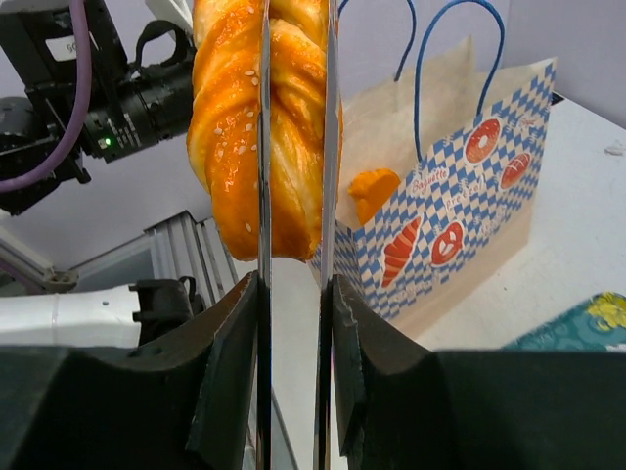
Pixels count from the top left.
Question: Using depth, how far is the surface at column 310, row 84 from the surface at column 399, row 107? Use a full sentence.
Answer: Taking depth into account, the surface at column 310, row 84 and the surface at column 399, row 107 are 0.335 metres apart.

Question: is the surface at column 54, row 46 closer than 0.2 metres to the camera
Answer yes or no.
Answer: No

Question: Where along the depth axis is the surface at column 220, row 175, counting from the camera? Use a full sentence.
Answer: The range from the camera to the surface at column 220, row 175 is 0.164 metres.

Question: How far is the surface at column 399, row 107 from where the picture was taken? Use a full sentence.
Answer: The surface at column 399, row 107 is at a depth of 0.450 metres.

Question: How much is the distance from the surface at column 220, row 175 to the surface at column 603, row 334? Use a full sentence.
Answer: distance from the surface at column 220, row 175 to the surface at column 603, row 334 is roughly 0.501 metres

